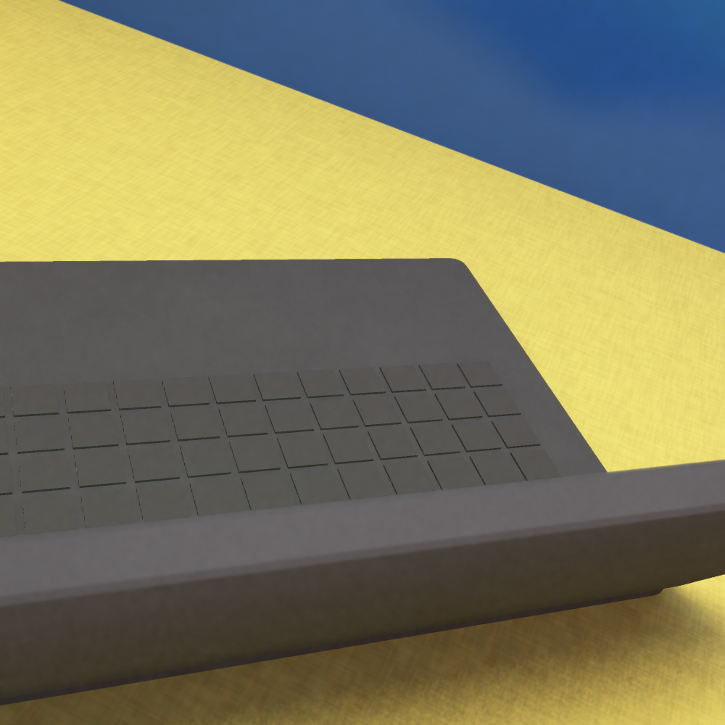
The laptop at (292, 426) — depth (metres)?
0.387 meters
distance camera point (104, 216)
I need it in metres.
0.498 meters
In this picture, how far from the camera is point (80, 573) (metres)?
0.117 meters
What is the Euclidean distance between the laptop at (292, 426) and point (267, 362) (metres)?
0.040 meters
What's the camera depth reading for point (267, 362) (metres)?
0.416 meters
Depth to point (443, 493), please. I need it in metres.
0.137 meters
